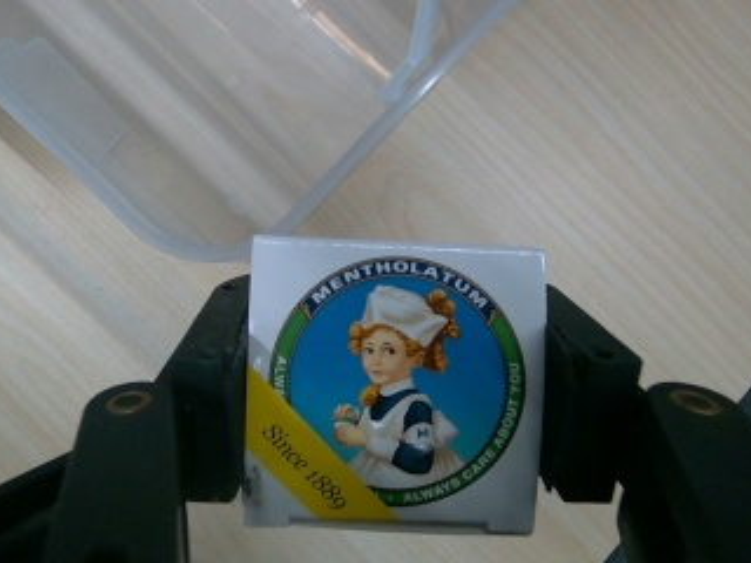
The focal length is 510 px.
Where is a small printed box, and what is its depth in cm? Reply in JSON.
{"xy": [397, 324], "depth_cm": 8.1}
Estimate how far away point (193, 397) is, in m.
0.072
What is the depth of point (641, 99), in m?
0.281
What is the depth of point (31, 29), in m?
0.246
